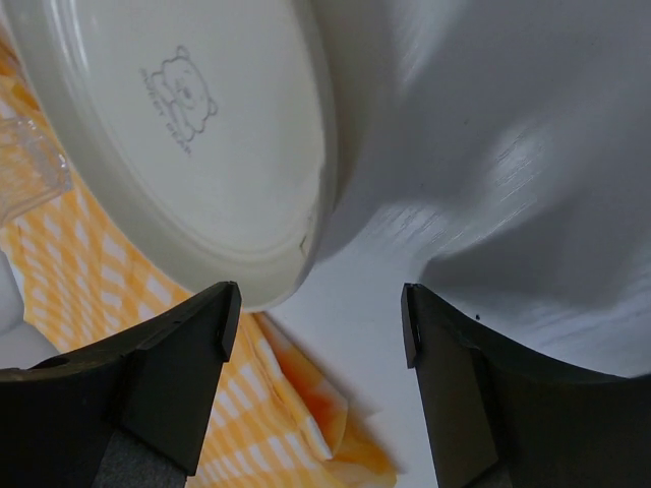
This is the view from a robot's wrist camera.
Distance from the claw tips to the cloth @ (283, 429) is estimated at 140 millimeters.
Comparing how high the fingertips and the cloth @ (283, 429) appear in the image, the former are higher.
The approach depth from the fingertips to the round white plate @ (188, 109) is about 79 millimeters.
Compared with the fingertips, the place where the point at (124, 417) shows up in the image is lower.
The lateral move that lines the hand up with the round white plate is 61 millimeters left.
